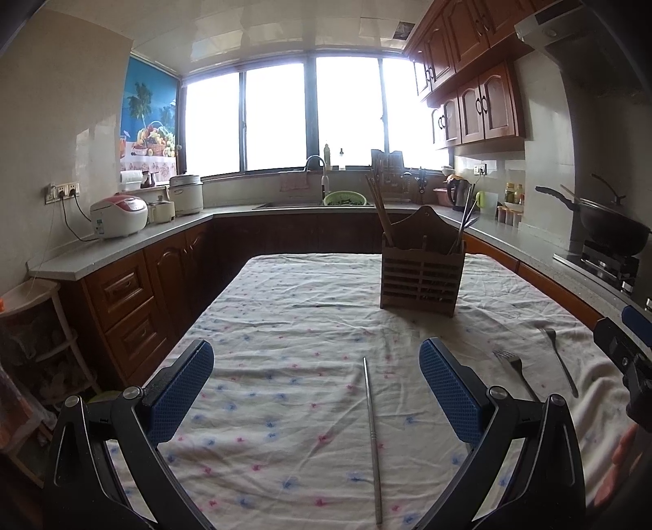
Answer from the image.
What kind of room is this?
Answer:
It is a kitchen with counters, cabinets and a stove.
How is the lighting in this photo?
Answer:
Bright, overexposed windows; dimmer room
Let me know the depth of the fork located at column 517, row 365. Answer in mm. Use a full sentence.
Answer:
The fork located at column 517, row 365 sits 241mm from the camera.
Let me know whether the metal chopstick located at column 372, row 432 is farther from the camera than 100mm.
Answer:
yes
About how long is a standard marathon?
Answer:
About 42.2 kilometres
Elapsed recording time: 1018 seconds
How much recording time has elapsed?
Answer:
The elapsed recording time is 1018 seconds.
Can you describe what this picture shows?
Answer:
A gripper with two blue-padded jaws faces a cloth-covered table holding utensils and a brown utensil holder, in a kitchen with wooden cabinets and a wide window.
